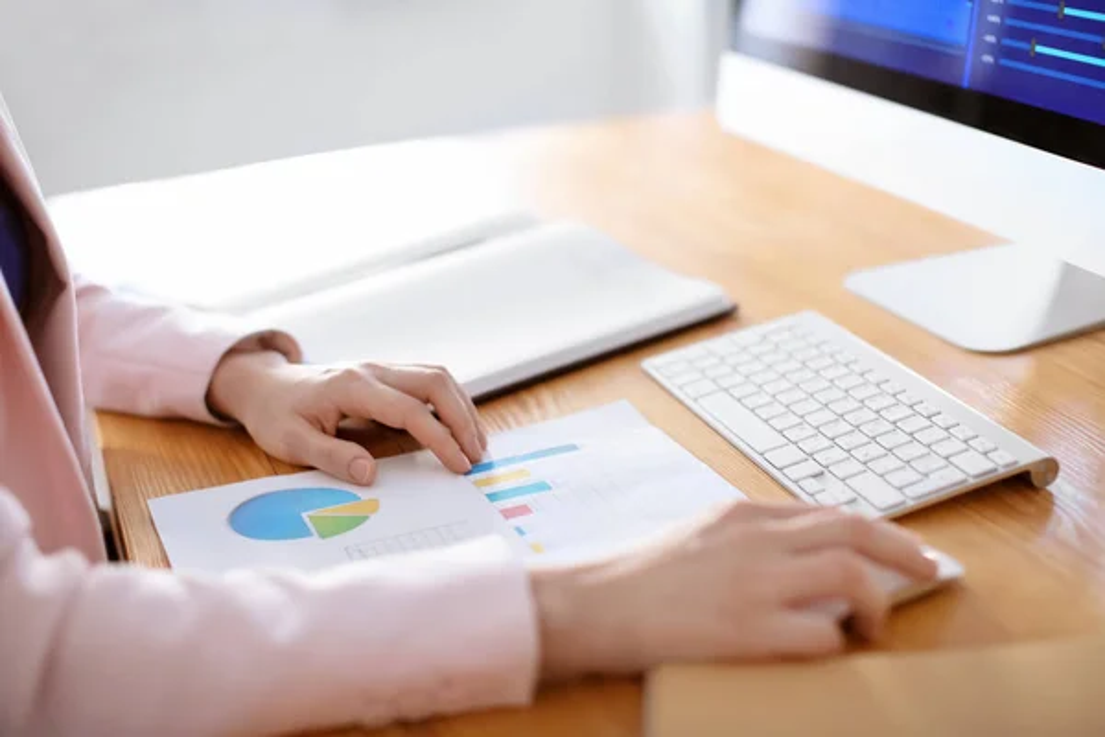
<question>what depth is the white computer mouse at <903, 583> at
A rough figure will do.</question>
<answer>933 millimeters</answer>
<question>In this picture, how far from the camera is the keyboard key at <743, 422>? A rough figure will do.</question>
<answer>1102 millimeters</answer>
<question>how long the printed chart document at <442, 507> in real life
A rough figure will do.</question>
<answer>332 millimeters</answer>
<question>how big is the white keyboard at <842, 419> lengthwise
A rough figure will do.</question>
<answer>251 millimeters</answer>
<question>The keyboard key at <743, 422> and the white computer mouse at <903, 583>: distance? A rough figure will do.</question>
<answer>197 millimeters</answer>
